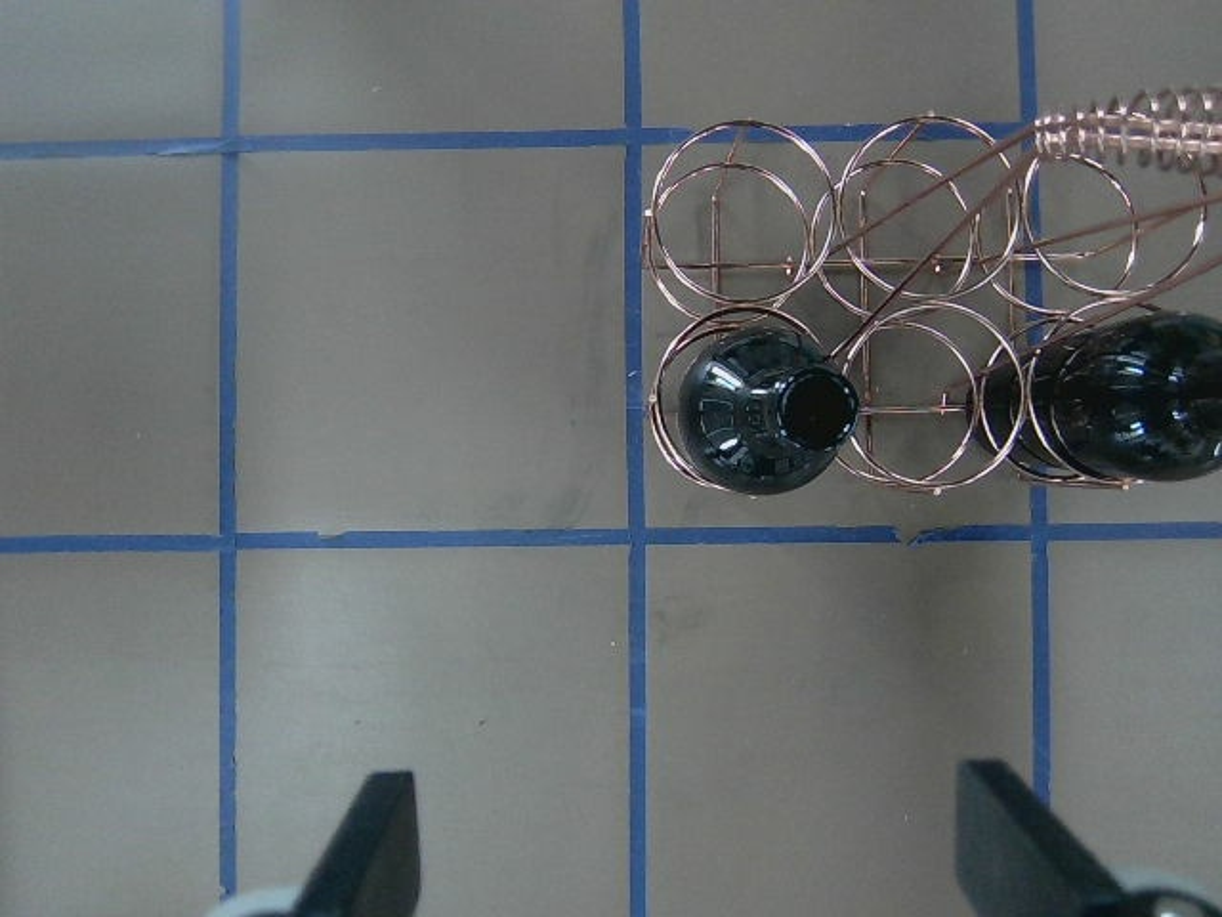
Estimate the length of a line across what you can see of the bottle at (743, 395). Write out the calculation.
Actual span ≈ 7.0 cm
Opposite edges: (703, 352), (818, 474)
Span in the image = sqrt((818 - 703)^2 + (474 - 352)^2) = 168 px
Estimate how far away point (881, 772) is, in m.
0.521
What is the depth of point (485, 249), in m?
0.529
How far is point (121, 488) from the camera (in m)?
0.530
